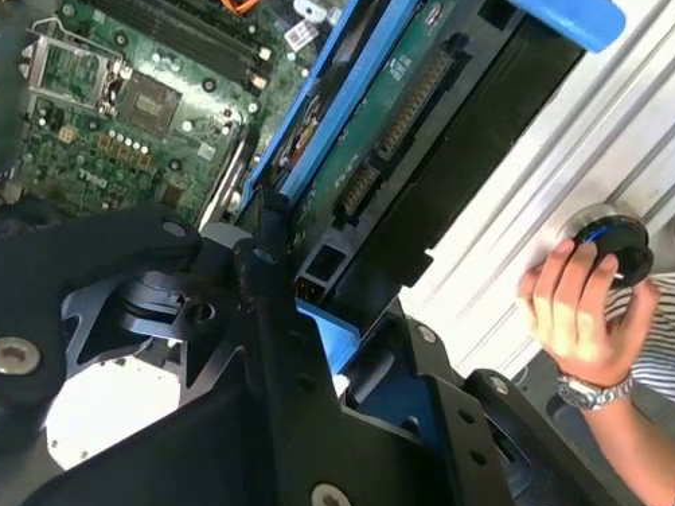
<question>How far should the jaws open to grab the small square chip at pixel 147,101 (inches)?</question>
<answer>1.8 in</answer>
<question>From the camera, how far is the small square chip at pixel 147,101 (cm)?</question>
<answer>43.3 cm</answer>
